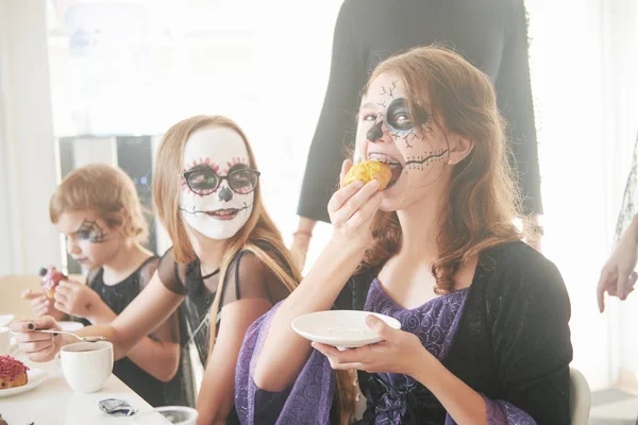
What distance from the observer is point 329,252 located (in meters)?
1.39

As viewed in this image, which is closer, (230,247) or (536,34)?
(536,34)

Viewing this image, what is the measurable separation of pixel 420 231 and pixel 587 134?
386mm

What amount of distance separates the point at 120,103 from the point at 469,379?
1.19 m

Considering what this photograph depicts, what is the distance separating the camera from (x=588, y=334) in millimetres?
1310

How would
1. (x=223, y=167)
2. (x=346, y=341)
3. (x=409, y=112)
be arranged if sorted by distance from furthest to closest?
(x=223, y=167) > (x=409, y=112) > (x=346, y=341)

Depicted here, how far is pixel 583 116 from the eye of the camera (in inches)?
52.9

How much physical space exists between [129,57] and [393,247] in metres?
0.93

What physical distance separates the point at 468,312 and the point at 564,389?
210mm

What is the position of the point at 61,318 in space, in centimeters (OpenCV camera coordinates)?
(-76, 31, 198)

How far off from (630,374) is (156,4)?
4.70 feet

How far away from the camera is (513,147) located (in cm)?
132

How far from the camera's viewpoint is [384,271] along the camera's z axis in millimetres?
1431

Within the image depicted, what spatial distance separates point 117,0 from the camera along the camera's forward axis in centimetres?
182

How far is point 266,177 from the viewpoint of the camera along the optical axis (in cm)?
165

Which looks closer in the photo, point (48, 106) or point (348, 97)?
point (348, 97)

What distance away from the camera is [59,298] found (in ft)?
6.42

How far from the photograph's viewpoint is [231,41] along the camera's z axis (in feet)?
5.58

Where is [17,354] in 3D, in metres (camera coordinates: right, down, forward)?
(-0.79, 0.37, 1.76)

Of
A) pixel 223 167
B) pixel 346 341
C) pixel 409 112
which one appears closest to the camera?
pixel 346 341

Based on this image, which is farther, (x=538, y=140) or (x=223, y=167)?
(x=223, y=167)

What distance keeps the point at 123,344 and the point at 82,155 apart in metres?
0.56

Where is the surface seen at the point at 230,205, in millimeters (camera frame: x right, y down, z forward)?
(-217, -17, 1636)
